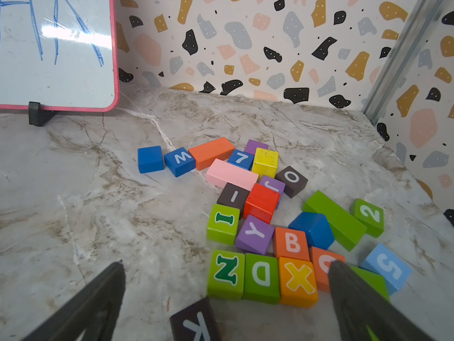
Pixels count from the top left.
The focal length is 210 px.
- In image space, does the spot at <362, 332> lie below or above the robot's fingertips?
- below
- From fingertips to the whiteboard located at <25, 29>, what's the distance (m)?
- about 0.405 m
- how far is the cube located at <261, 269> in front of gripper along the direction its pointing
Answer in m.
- about 0.055 m
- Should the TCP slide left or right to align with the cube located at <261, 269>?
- right
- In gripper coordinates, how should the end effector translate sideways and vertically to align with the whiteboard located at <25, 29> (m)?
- 0.286 m to the left, 0.102 m up
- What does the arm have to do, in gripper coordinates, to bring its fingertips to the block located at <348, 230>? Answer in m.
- 0.122 m to the right, 0.072 m down, 0.096 m forward
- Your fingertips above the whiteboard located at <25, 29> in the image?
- no
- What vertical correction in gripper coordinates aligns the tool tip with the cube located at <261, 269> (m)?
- 0.073 m down
